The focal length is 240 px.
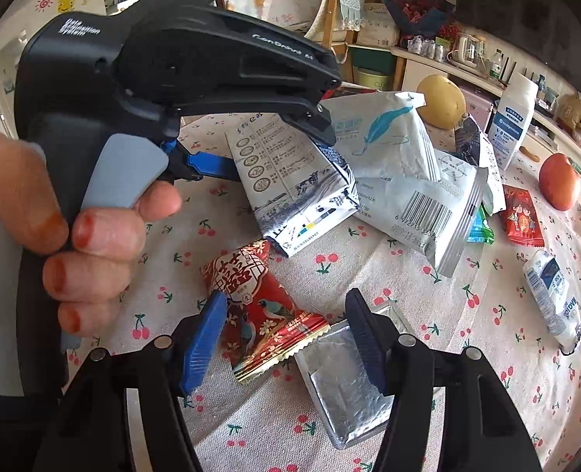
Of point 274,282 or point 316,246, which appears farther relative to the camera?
point 316,246

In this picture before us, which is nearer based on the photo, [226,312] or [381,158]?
[226,312]

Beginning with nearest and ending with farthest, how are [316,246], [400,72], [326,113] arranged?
[326,113] → [316,246] → [400,72]

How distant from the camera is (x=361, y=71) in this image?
122.2 centimetres

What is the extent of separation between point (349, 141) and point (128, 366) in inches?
7.28

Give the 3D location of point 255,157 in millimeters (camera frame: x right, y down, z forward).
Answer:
(-24, -54, 157)

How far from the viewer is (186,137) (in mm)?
276

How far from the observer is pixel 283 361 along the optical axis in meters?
0.115

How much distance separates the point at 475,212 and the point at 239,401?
19.3 centimetres

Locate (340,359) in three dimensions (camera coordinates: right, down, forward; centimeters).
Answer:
(2.5, 6.2, 10.8)

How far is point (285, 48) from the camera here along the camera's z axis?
2.72 inches

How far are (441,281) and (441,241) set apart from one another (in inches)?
1.12

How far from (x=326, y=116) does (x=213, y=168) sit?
0.093 m

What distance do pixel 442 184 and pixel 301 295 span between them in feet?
0.401

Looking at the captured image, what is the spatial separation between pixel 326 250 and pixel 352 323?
0.207ft

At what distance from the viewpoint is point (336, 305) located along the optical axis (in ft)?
0.440

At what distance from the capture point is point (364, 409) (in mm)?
91

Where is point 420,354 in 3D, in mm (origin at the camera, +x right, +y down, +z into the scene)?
(43, 39, 64)

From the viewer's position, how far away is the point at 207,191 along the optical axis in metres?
0.202

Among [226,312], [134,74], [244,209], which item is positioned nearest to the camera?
[134,74]

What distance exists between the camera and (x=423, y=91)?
10.13 inches

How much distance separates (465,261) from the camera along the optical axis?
0.473 ft

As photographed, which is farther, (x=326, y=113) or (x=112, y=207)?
(x=326, y=113)
